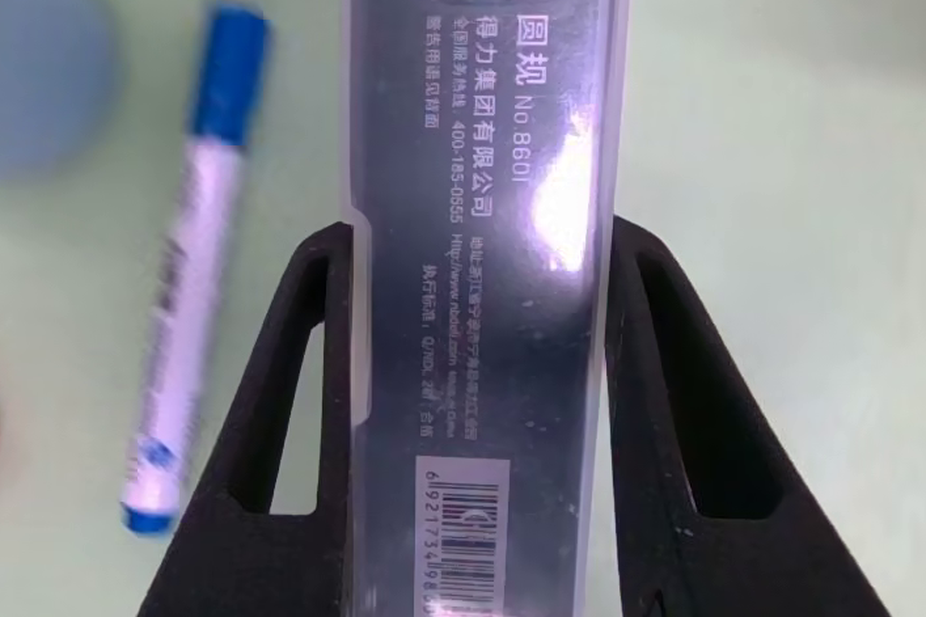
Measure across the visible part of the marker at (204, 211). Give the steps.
True size: about 14.3 cm
Edge pixels: (144, 533), (243, 7)
Apparent size = sqrt((243 - 144)^2 + (533 - 7)^2) = 535 px
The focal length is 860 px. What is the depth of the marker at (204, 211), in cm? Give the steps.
Depth = focal length * true size / apparent size = 860 * 14.3 / 535 = 23.0 cm
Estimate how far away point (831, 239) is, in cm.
22.6
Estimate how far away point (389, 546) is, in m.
0.139
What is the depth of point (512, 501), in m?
0.137
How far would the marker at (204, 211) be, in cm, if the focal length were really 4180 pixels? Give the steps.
Depth = focal length * true size / apparent size = 4180 * 14.3 / 535 = 111.7 cm
